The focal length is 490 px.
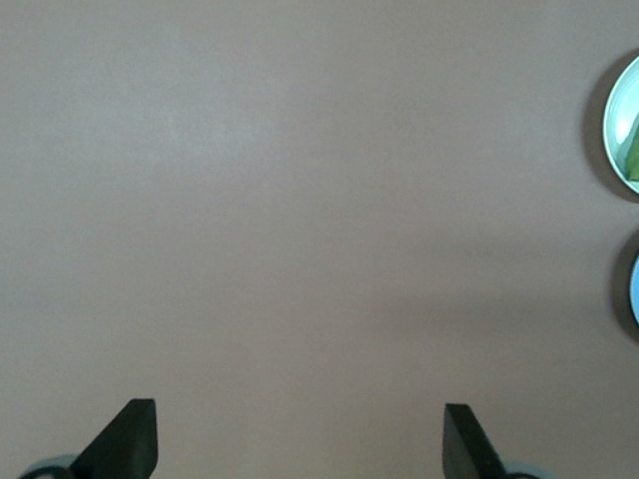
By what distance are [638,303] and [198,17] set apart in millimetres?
663

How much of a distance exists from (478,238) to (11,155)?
607 millimetres

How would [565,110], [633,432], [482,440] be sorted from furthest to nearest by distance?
[633,432], [565,110], [482,440]

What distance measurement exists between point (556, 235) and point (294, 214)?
33.9 centimetres

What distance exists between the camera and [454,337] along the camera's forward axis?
644mm

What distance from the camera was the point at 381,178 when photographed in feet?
2.028

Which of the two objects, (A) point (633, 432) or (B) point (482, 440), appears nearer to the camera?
(B) point (482, 440)

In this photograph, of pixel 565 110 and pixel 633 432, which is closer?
pixel 565 110

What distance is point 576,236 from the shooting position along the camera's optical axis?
2.037 ft

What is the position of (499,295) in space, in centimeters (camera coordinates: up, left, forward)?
(-7.4, -23.7, 63.4)

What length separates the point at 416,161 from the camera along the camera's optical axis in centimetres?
61.4

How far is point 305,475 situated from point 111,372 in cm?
30.2

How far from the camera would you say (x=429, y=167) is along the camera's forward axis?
2.016ft

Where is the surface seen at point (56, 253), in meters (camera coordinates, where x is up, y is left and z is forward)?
(-0.019, 0.345, 0.644)

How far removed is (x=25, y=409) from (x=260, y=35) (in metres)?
0.591

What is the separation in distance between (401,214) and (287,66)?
0.233m

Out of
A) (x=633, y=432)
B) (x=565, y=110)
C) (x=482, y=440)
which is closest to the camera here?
(x=482, y=440)

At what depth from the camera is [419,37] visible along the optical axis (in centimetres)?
59.3

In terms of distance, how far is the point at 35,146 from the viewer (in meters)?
0.626

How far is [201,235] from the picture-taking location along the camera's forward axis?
63.5cm

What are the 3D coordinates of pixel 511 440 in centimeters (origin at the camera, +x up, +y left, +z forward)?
(-27.7, -26.4, 66.1)

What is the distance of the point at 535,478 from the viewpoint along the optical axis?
10.5 centimetres
